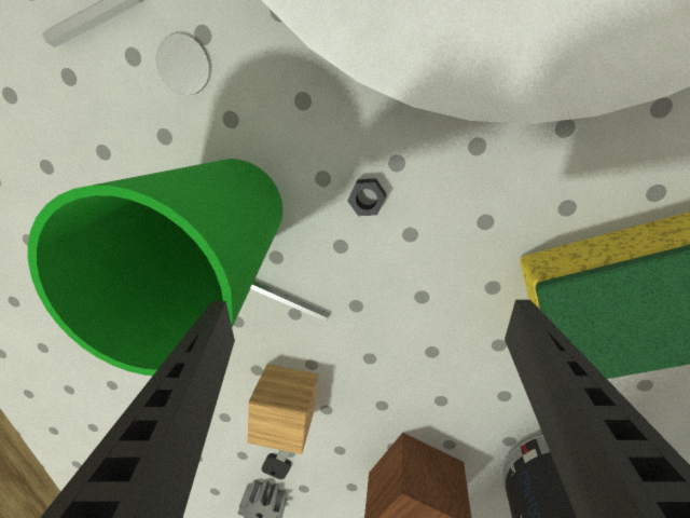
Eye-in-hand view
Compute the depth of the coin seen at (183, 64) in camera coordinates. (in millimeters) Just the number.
186
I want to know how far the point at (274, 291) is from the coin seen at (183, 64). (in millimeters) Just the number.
120
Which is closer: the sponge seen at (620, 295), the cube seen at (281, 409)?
sponge
